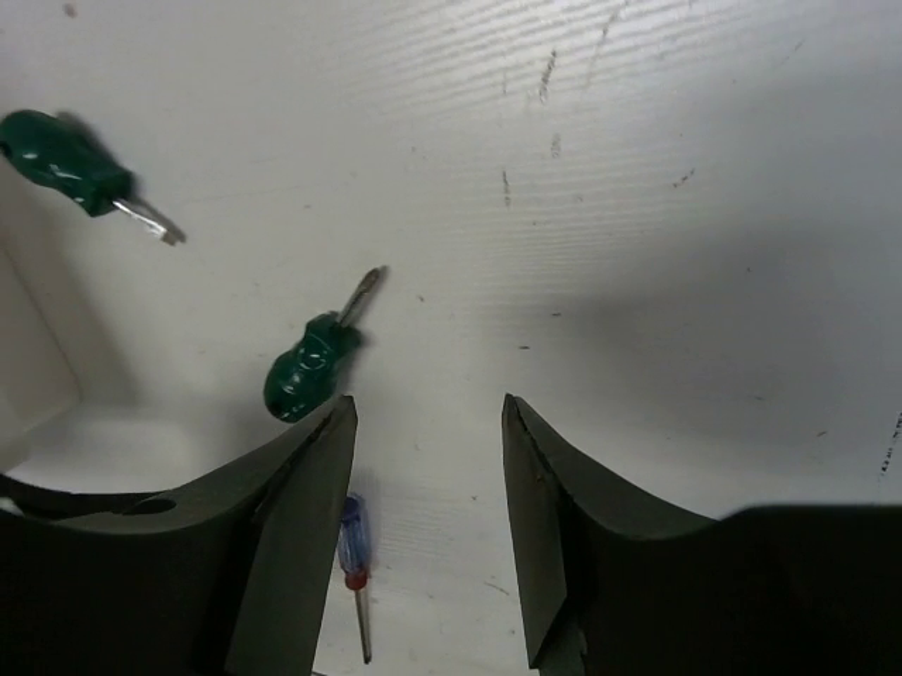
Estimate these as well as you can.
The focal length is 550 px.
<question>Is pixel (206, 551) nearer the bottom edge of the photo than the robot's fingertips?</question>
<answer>yes</answer>
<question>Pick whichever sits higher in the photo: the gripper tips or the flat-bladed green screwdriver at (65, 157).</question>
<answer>the flat-bladed green screwdriver at (65, 157)</answer>
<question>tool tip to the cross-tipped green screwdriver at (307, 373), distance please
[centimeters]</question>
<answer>13.2 centimetres</answer>
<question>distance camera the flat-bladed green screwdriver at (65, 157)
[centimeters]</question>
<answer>27.1 centimetres</answer>
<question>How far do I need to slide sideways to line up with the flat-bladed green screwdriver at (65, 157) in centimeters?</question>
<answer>18.7 centimetres to the left</answer>
